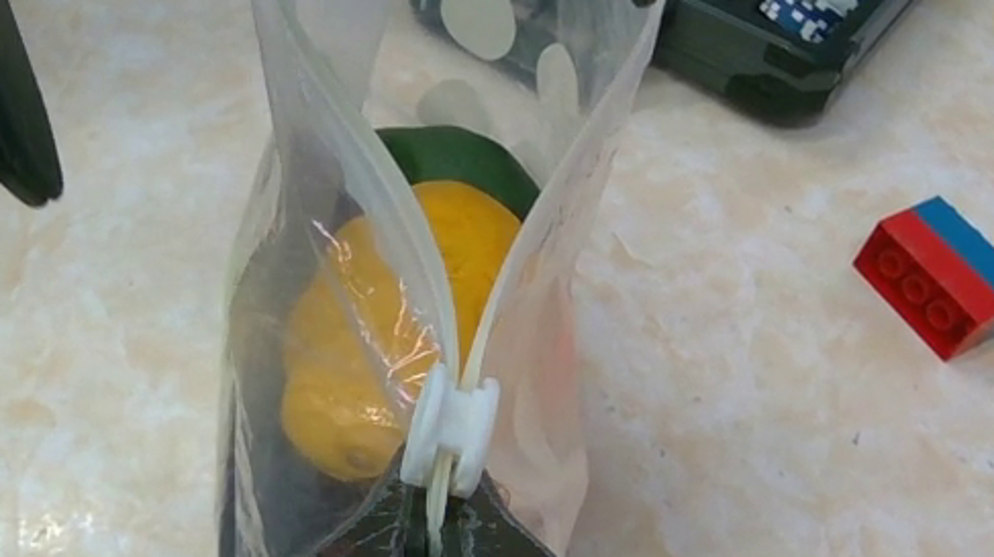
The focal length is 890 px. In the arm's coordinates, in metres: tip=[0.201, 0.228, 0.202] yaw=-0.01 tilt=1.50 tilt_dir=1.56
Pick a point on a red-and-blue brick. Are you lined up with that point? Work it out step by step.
Red-and-blue brick: pixel (946, 278)
Going straight down, the gripper lands at: (438, 462)
Error right in the image ≈ 0.226 m
Error up in the image ≈ 0.178 m
Image right, in the arm's axes = (cos(yaw), sin(yaw)) = (cos(-0.01), sin(-0.01)) = (1.000, -0.010)
Image up, in the arm's axes = (-sin(yaw), cos(yaw)) = (0.010, 1.000)
Move = error right × image right + error up × image up = 0.226 × (1.000, -0.010) + 0.178 × (0.010, 1.000) = (0.228, 0.176) m
Goal = tip + move = (0.201, 0.228) + (0.228, 0.176) = (0.429, 0.404) m
Distance to move = √(0.228² + 0.176²) = 0.288 m
Lined up (within 0.02 m)? 0.288 ≥ 0.02, so no
